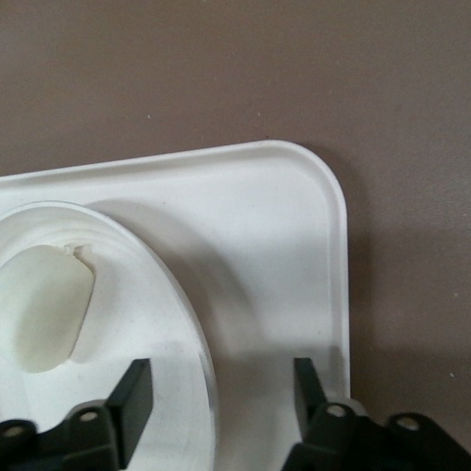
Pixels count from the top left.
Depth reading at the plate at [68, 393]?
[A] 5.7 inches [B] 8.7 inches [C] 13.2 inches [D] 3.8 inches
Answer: B
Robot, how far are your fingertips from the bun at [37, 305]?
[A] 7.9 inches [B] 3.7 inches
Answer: B
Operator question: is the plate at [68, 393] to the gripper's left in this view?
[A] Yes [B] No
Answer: A
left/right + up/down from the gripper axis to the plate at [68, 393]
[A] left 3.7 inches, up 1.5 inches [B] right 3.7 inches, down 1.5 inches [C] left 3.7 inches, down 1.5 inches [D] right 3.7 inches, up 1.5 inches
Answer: C
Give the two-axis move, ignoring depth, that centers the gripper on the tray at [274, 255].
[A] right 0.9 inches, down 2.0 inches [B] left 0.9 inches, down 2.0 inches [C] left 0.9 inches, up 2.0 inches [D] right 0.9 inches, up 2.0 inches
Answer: D
